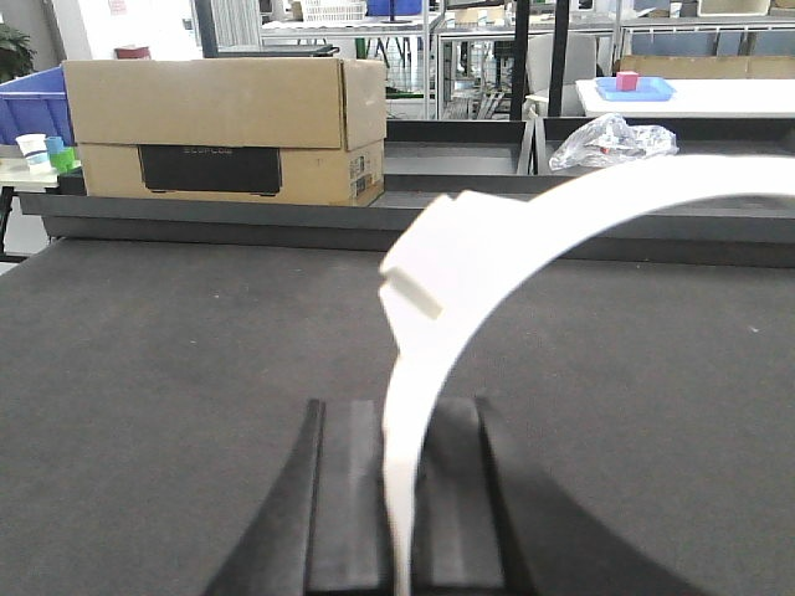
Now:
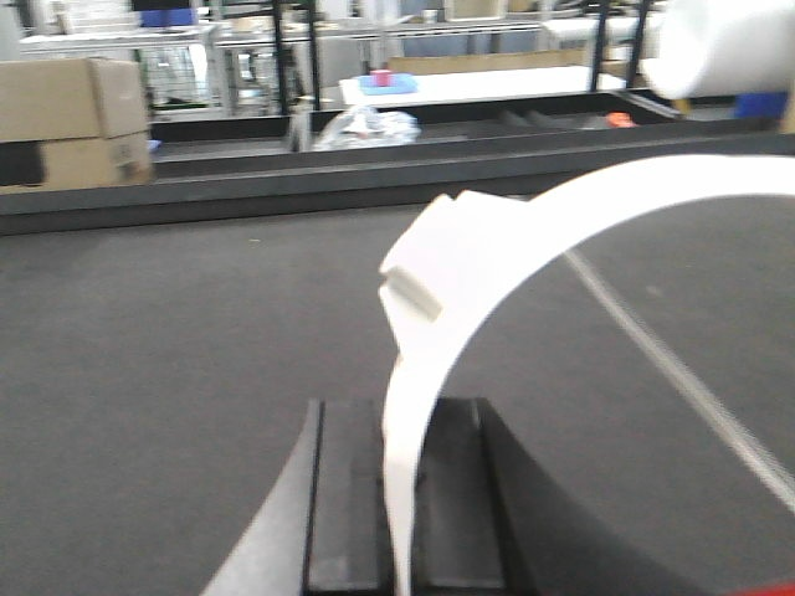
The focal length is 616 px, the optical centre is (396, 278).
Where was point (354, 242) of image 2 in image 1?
[620, 305]
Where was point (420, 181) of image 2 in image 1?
[712, 233]
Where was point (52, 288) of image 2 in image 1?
[277, 316]
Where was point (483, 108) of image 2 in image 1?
[758, 126]
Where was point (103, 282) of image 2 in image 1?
[328, 316]
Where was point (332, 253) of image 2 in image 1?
[592, 318]
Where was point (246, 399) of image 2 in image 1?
hidden
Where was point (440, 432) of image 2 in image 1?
on the gripper
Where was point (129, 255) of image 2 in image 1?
[355, 283]
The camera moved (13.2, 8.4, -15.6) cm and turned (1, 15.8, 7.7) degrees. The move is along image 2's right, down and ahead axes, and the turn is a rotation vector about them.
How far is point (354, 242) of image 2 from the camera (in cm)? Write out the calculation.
Match in image 1: (620, 305)
Lens distortion: small
Without the rotation = (620, 305) rotated by (-1, -15.8, -7.7) degrees = (444, 296)
Disparity in x = 444 - 354 = 90 px
Pixels from centre = 444 - 396 = 48 px
Depth = (focal length · move right - pixels from centre · move ahead) / disparity = (616 · 13.2 - 48 · (-15.6)) / 90 = (8131.2 - (-748.8)) / 90 = 8880 / 90 = 98.7 cm
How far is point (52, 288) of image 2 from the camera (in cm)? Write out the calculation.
Match in image 1: (277, 316)
Lens distortion: small
Without the rotation = (277, 316) rotated by (-1, -15.8, -7.7) degrees = (94, 360)
Disparity in y = 360 - 288 = 72 px
Pixels from centre = 360 - 278 = 82 px
Depth = (focal length · move down - pixels from centre · move ahead) / disparity = (616 · 8.4 - 82 · (-15.6)) / 72 = (5174.4 - (-1279.2)) / 72 = 6453.6 / 72 = 89.6 cm
